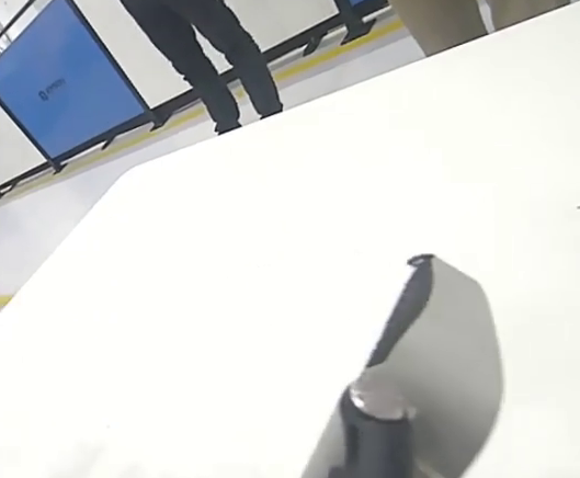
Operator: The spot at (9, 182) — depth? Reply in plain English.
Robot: The picture puts the spot at (9, 182) at a depth of 423.4 centimetres.
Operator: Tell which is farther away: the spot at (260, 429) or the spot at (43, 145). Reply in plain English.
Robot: Checking the spot at (260, 429) against the spot at (43, 145), the farther from the camera turns out to be the spot at (43, 145).
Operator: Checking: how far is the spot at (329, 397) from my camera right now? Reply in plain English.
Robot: The z-distance from the camera to the spot at (329, 397) is 25.0 centimetres.
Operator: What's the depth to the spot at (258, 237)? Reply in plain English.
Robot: The camera is separated from the spot at (258, 237) by 39.3 centimetres.
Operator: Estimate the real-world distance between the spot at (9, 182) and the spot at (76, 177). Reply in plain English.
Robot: A straight line from the spot at (9, 182) to the spot at (76, 177) would be 142.9 centimetres long.
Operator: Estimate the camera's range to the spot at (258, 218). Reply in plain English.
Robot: In this image, the depth of the spot at (258, 218) is roughly 41.5 centimetres.
